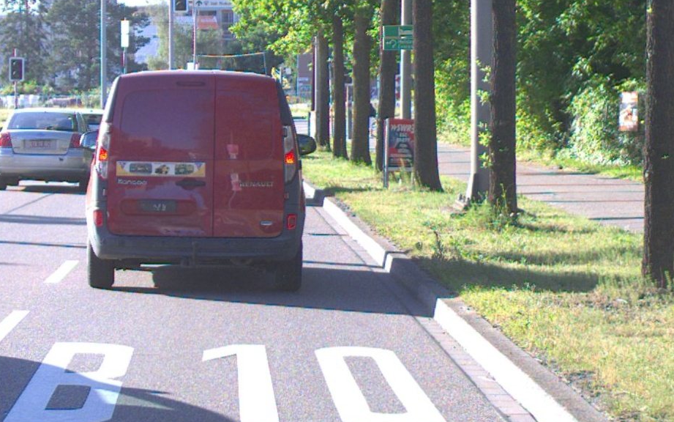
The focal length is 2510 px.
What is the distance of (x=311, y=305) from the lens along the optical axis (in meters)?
18.5

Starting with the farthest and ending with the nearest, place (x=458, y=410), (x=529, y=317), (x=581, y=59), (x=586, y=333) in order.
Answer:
(x=581, y=59)
(x=529, y=317)
(x=586, y=333)
(x=458, y=410)

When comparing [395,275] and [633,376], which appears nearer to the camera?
[633,376]

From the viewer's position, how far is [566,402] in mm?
11987

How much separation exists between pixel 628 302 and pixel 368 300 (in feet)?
8.78

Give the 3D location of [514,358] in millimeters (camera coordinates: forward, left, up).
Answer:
(14209, -996, -826)

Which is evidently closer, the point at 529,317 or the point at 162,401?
the point at 162,401

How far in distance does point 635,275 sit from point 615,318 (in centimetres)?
363

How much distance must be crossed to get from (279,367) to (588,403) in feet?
9.87

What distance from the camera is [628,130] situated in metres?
55.5

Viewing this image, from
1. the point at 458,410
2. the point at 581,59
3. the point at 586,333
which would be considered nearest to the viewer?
the point at 458,410

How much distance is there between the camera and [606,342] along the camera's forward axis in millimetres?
13896

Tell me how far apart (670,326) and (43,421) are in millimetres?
4840

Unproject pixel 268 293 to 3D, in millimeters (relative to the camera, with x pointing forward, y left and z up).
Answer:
(19529, 533, -635)

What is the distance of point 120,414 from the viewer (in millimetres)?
11957

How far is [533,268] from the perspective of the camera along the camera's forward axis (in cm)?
2002

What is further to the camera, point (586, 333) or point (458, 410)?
point (586, 333)

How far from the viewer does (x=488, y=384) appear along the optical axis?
13.5m

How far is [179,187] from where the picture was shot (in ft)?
63.4

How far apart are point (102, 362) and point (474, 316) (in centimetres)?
304

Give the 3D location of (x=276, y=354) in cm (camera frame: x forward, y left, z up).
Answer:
(1483, 36, -84)

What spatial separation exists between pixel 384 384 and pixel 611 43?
46656mm

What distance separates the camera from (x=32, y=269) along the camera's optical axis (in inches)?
843
